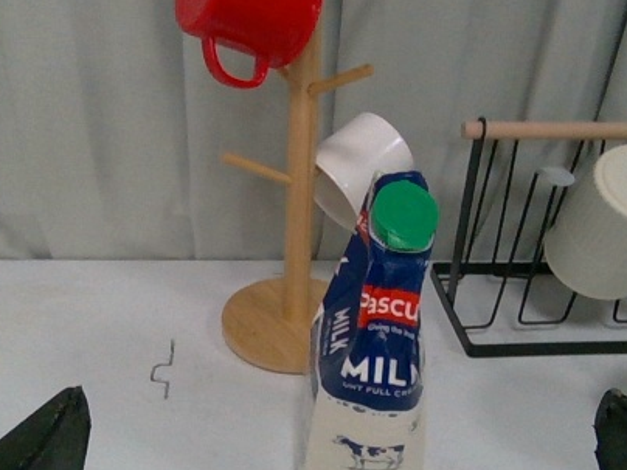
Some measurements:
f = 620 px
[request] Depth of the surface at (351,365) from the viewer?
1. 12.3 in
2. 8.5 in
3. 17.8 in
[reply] 1
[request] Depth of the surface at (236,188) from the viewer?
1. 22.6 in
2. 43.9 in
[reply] 1
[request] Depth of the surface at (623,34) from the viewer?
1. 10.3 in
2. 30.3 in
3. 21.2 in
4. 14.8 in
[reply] 3
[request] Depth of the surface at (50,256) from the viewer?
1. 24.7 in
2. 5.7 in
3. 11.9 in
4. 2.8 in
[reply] 1
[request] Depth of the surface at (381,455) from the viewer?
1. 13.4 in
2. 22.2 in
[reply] 1
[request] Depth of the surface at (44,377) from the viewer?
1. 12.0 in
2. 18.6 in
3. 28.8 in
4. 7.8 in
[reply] 2
